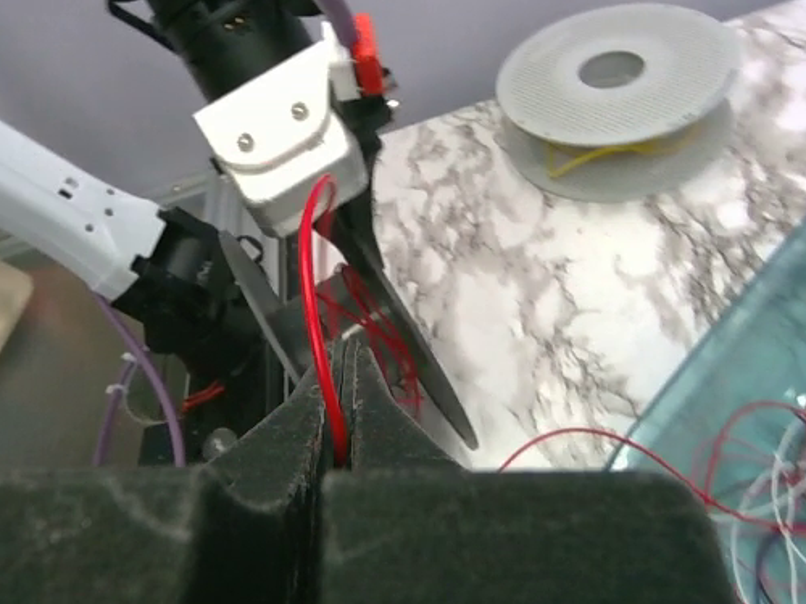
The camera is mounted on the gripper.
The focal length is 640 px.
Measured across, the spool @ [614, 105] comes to 18.3 cm.
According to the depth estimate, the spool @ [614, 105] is 51.8 cm from the camera.
